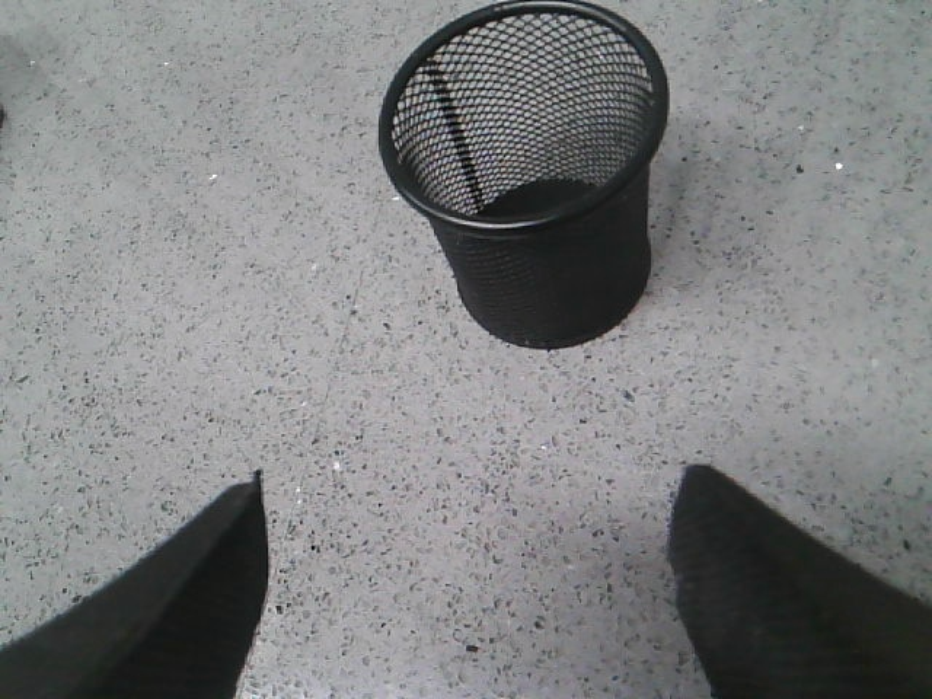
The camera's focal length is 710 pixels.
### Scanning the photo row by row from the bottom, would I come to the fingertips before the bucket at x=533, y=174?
yes

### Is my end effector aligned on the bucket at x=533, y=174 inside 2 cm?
no

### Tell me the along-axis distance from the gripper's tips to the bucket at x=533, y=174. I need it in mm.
roughly 214 mm

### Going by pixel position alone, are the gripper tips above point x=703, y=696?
yes

